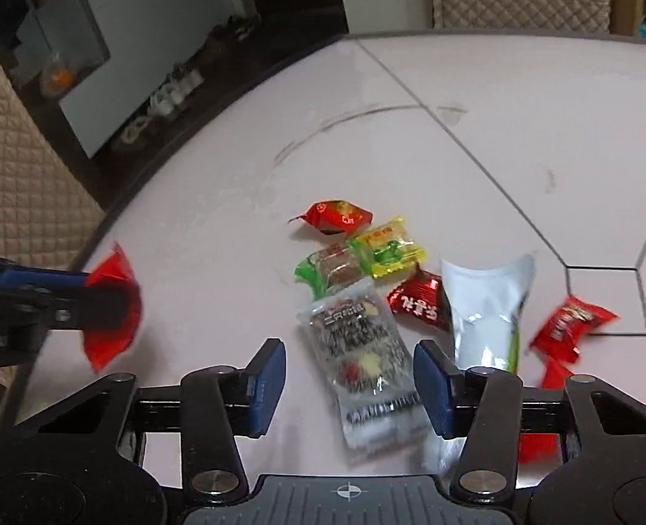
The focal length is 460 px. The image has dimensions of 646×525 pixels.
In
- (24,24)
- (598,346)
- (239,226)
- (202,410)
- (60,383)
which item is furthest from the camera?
(24,24)

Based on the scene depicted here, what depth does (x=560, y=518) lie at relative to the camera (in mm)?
46

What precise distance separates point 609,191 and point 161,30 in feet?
8.24

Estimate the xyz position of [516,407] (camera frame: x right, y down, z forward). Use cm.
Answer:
(3.6, 2.8, 7.8)

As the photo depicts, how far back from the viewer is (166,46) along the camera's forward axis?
2.24 meters

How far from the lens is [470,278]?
0.21 metres

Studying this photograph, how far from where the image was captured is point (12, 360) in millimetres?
129

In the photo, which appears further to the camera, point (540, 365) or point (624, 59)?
point (624, 59)

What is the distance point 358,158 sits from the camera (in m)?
0.34

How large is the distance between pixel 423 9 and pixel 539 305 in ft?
4.12

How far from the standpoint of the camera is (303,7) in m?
2.67

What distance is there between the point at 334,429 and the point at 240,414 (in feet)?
0.40

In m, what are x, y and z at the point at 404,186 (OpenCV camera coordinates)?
(0.055, -0.051, 0.303)

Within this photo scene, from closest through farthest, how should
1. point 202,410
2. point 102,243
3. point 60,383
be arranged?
point 202,410, point 60,383, point 102,243

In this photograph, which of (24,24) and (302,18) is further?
(302,18)

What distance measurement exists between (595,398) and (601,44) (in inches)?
19.10

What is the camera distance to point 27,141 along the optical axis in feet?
2.42

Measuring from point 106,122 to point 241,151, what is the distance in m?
1.96

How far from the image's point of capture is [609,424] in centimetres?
7.1

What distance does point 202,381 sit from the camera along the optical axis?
0.09 meters

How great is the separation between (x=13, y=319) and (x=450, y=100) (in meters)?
0.36

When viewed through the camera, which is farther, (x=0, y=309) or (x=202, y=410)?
(x=0, y=309)

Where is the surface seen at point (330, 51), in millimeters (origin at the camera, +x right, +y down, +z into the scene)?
(7, -242, 488)
